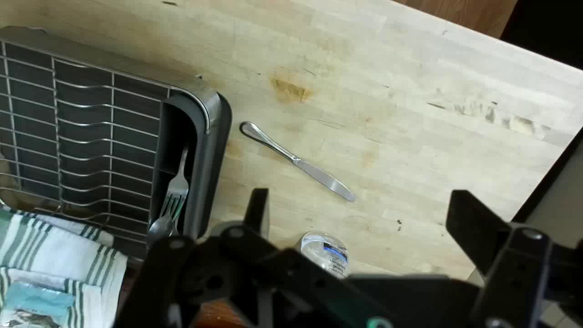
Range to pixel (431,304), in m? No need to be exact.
0.09 meters
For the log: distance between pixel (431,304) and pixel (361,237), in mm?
597 millimeters
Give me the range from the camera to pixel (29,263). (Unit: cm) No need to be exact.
54 centimeters
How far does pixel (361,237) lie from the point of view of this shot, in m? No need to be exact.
0.66 meters
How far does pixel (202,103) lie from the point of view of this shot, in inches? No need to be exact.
18 inches
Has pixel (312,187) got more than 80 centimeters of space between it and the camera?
no
